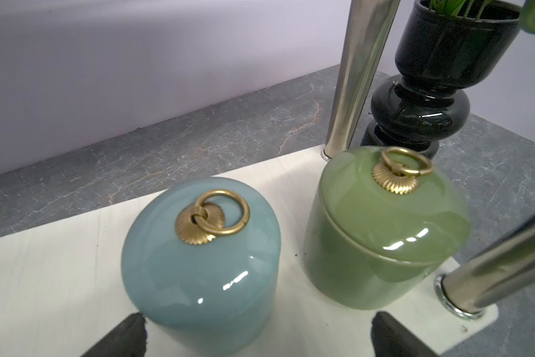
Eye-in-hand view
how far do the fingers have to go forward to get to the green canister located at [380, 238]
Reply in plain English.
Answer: The green canister located at [380, 238] lies ahead of the gripper tips, along the gripper axis, by 25 mm.
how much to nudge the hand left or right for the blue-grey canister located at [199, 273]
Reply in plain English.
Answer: The left-right offset of the blue-grey canister located at [199, 273] with respect to the end effector is 21 mm left.
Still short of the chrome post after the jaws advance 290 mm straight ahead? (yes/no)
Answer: No
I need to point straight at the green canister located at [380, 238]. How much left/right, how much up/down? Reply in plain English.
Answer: The alignment correction needed for the green canister located at [380, 238] in the tool frame is 59 mm right and 22 mm up.
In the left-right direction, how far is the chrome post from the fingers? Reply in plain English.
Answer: With respect to the gripper tips, the lateral displacement of the chrome post is 90 mm right.
